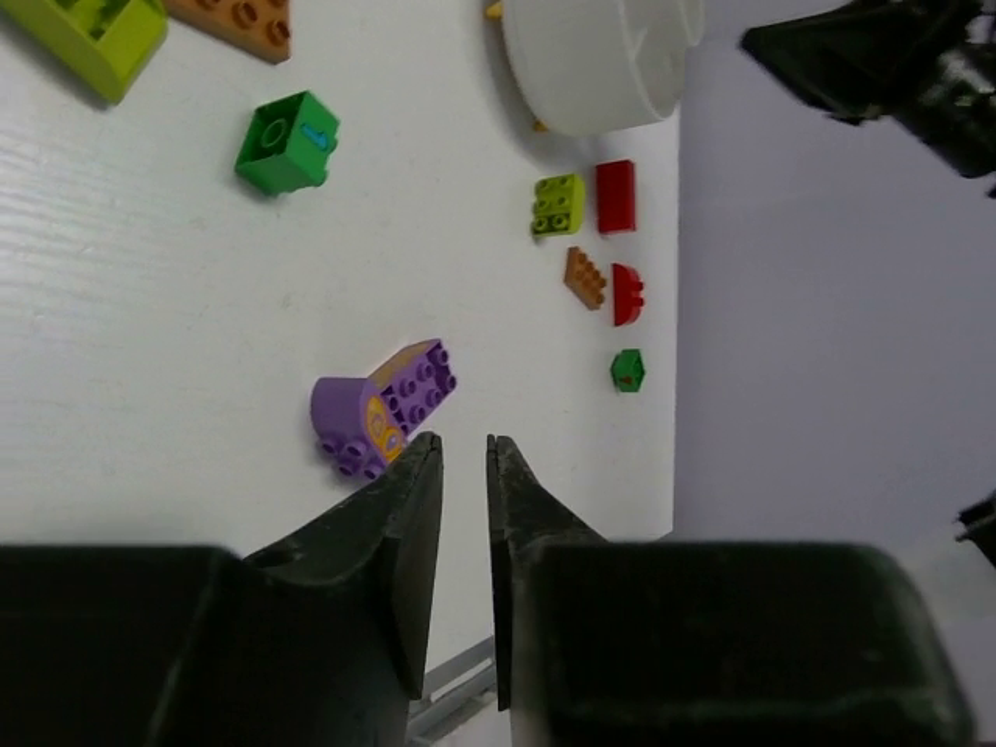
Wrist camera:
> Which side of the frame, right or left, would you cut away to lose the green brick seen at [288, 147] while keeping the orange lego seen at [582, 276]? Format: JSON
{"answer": "left"}
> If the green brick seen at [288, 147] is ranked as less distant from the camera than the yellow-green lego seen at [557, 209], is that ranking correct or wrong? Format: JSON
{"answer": "correct"}
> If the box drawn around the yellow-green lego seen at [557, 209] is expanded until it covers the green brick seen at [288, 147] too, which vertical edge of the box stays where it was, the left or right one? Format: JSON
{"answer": "right"}
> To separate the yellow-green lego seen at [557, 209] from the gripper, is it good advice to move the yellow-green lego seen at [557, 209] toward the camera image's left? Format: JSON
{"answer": "no"}
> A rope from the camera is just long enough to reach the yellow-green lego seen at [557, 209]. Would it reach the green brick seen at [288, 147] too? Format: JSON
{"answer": "yes"}
